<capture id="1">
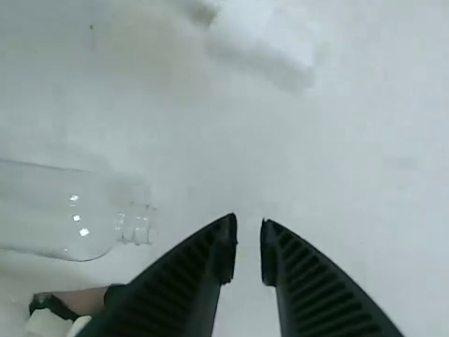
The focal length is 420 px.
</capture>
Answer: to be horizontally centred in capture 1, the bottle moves right.
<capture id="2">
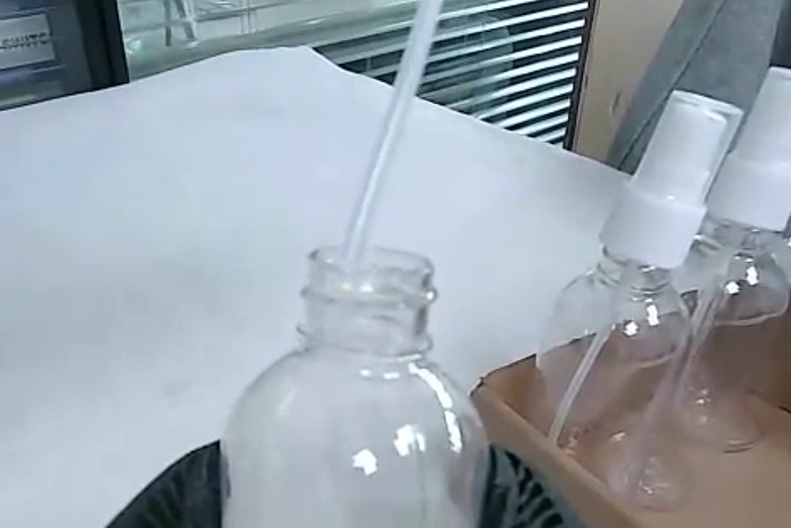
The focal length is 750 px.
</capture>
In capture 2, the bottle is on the right.
